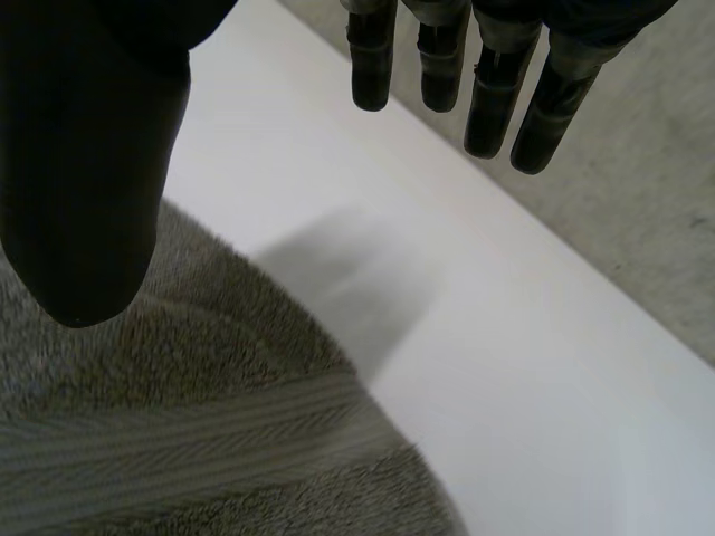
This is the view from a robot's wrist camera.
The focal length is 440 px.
Given the spot at (x=456, y=315) and the spot at (x=611, y=126), return the one farther from the camera. Answer in JSON.

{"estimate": "spot at (x=611, y=126)"}

What distance is the spot at (x=316, y=213) from the camera at? Measure in millimetres. Answer in JSON.

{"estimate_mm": 372}

In this picture, how far from the camera is the spot at (x=340, y=260)? Measure in millimetres. Answer in JSON.

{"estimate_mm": 354}

distance from camera to the spot at (x=640, y=343)? Measure in millimetres. Answer in JSON.

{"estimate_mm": 469}

